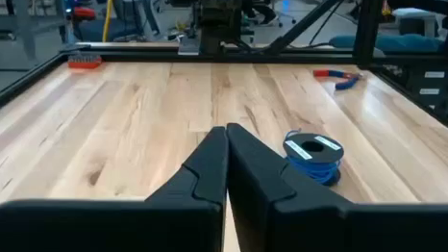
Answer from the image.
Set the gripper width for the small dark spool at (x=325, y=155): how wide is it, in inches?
Roughly 2.6 inches.
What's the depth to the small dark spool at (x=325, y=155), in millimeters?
Roughly 348 millimeters.
